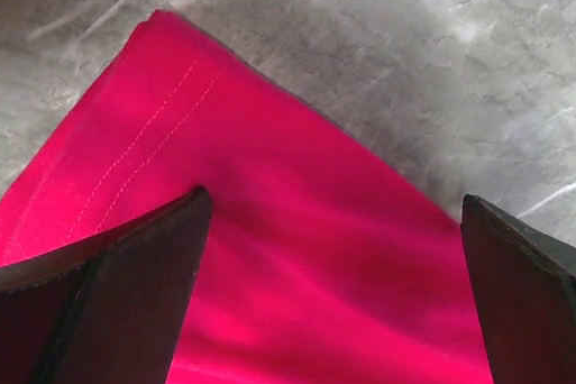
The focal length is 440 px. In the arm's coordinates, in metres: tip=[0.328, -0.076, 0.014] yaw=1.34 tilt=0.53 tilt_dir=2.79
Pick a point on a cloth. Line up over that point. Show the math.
Cloth: pixel (334, 304)
Going straight down, the gripper lands at: (333, 201)
Offset right in the picture ≈ 0.001 m
Offset up in the picture ≈ -0.042 m
Picture right, in the arm's axes = (cos(yaw), sin(yaw)) = (cos(1.34), sin(1.34)) = (0.229, 0.973)
Picture up, in the arm's axes = (-sin(yaw), cos(yaw)) = (-0.973, 0.229)
Move = offset right * picture right + offset up * picture up = 0.001 * (0.229, 0.973) + (-0.042) * (-0.973, 0.229) = (0.041, -0.009) m
Target = tip + move = (0.328, -0.076) + (0.041, -0.009) = (0.369, -0.085) m
Distance to move = sqrt(0.041^2 + (-0.009)^2) = 0.042 m
Lined up to begin with (within 0.02 m)? 0.042 >= 0.02, so no
